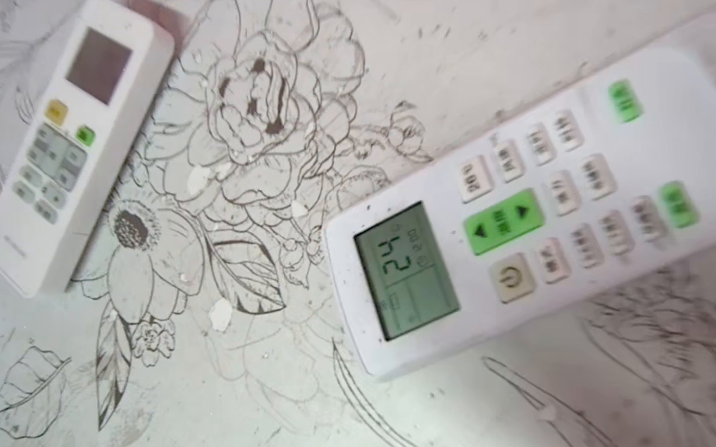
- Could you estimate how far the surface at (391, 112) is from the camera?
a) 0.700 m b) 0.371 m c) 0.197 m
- c
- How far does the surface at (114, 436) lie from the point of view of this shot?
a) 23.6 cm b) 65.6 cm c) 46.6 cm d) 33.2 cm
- a
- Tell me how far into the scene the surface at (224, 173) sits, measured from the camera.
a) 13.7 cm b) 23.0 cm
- b
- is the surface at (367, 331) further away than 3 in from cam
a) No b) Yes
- b
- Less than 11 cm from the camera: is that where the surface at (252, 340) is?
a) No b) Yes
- a
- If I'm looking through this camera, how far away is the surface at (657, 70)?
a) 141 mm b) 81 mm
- a
